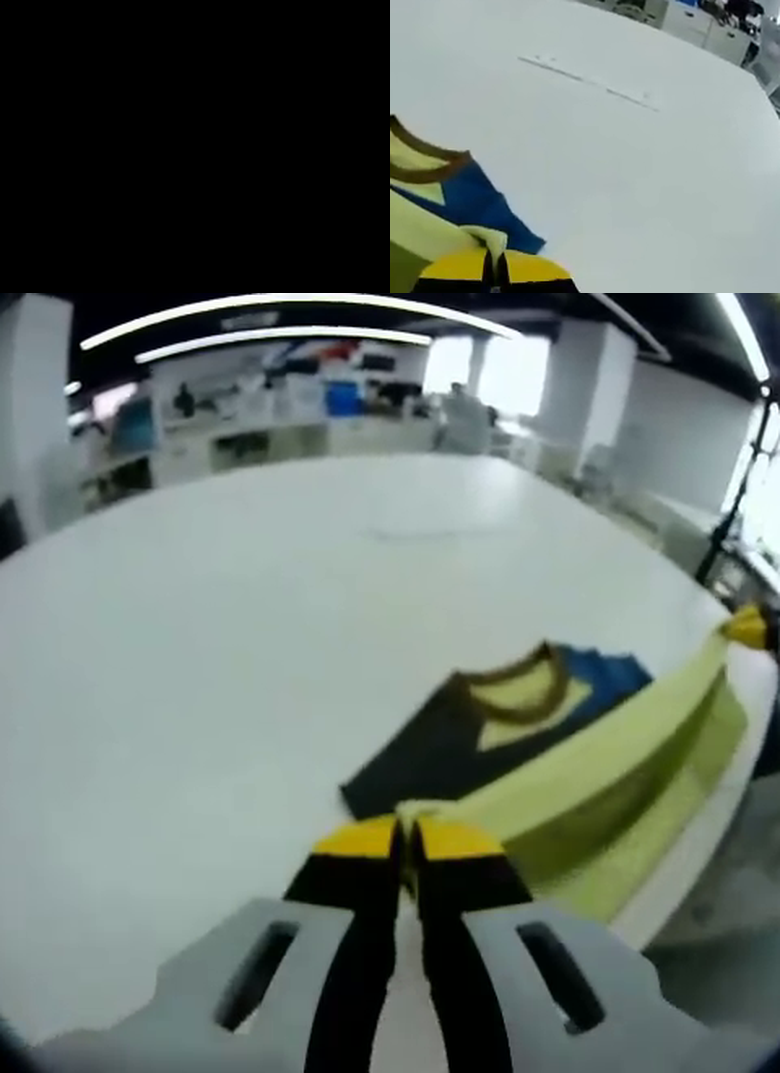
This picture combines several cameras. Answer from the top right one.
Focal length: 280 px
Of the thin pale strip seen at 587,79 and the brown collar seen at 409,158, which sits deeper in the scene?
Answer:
The thin pale strip
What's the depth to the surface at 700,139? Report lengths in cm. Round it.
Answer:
Approx. 48 centimetres
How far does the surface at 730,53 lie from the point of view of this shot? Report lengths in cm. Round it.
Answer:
Approx. 207 centimetres
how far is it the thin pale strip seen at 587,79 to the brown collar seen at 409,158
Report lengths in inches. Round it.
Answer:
Approx. 14 inches
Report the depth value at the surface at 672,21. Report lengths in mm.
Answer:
Approx. 2052 millimetres
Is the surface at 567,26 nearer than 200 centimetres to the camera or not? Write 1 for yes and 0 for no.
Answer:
1
